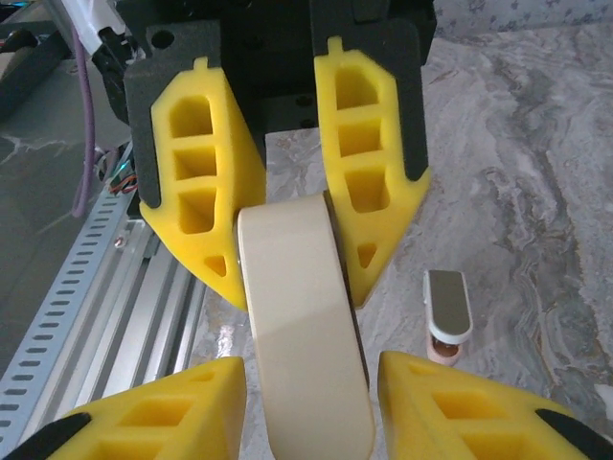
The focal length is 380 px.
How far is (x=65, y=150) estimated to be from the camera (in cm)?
48.7

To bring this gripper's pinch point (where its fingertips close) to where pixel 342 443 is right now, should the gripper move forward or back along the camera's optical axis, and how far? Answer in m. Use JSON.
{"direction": "back", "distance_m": 0.021}

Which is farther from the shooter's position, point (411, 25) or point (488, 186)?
point (488, 186)

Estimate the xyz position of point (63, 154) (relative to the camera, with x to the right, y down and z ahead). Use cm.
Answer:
(-31.8, -9.8, 48.2)

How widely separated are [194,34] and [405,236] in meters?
0.277

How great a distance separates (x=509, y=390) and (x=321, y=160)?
1.199 feet

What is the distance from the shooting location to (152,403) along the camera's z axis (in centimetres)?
7.1

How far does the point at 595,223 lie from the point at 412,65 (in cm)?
33.0

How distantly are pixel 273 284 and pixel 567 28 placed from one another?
0.681 meters

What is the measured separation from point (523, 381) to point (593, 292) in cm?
9.9

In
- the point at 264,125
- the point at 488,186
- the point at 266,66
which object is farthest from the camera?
the point at 488,186

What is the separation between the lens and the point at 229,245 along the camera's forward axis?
3.74 inches

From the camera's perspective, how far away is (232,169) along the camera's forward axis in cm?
9.4

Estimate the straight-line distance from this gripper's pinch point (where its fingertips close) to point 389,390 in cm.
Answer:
2.0

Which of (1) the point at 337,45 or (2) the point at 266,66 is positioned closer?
(1) the point at 337,45

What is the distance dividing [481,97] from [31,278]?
21.23 inches

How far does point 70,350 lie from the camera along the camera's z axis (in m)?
0.303

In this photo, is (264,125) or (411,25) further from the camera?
(264,125)

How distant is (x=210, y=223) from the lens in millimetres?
107

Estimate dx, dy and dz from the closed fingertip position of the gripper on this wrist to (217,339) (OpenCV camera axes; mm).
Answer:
(-72, 51, 203)

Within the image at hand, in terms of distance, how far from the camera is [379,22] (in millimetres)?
91

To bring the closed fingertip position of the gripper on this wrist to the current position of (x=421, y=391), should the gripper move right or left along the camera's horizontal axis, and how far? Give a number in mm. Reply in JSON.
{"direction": "right", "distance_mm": 21}

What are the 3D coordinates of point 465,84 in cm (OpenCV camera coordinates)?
(20.6, -18.9, 48.3)

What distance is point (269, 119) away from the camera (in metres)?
0.146

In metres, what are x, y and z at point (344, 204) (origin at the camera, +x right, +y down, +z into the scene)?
(0.009, -0.006, 0.092)

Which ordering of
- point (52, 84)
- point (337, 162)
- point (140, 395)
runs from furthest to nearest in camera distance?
1. point (52, 84)
2. point (337, 162)
3. point (140, 395)

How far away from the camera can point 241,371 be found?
0.089m
